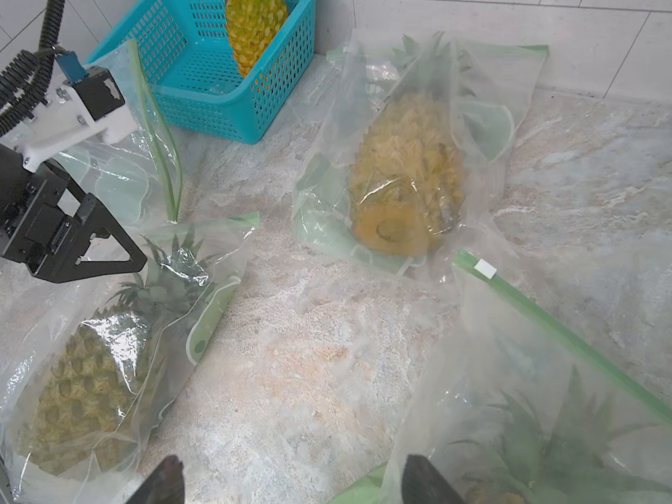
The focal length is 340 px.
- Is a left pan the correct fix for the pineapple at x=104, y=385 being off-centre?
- yes
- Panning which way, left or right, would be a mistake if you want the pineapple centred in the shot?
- right
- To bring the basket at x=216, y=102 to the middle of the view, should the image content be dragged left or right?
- right
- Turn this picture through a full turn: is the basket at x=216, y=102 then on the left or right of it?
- left
